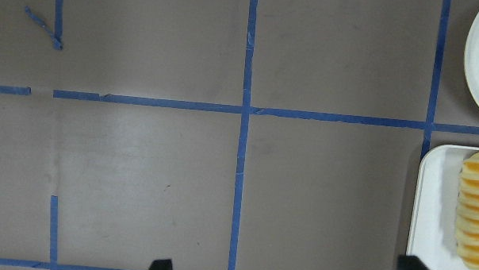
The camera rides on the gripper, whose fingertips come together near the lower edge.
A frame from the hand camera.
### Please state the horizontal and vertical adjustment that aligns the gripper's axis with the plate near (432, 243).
223 mm right, 123 mm down

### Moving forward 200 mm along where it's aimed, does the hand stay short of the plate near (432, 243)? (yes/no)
Yes

